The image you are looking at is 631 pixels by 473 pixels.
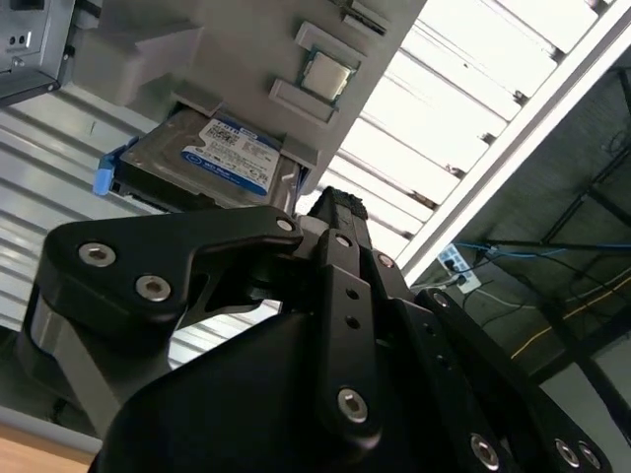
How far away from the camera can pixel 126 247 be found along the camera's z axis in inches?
3.06

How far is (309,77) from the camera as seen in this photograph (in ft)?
1.031

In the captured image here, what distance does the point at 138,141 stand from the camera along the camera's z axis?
0.751ft

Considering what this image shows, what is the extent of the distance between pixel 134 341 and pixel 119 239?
22 mm

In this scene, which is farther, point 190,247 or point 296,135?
point 296,135

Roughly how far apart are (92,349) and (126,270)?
1.5 centimetres

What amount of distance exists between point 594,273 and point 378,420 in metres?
1.645

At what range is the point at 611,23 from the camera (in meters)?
0.300

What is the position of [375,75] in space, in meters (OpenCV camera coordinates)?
(0.050, -0.130, 0.319)

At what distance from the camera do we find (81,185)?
390 millimetres

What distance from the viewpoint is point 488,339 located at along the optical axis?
10.9 cm

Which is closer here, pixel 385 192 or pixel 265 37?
pixel 265 37

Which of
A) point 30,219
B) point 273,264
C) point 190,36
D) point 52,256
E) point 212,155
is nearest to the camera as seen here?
point 52,256

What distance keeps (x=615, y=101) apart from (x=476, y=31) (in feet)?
3.640

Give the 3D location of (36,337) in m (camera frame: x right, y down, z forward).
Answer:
(-0.055, 0.020, 0.077)

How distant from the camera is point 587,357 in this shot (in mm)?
1207

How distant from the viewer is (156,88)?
0.331 metres
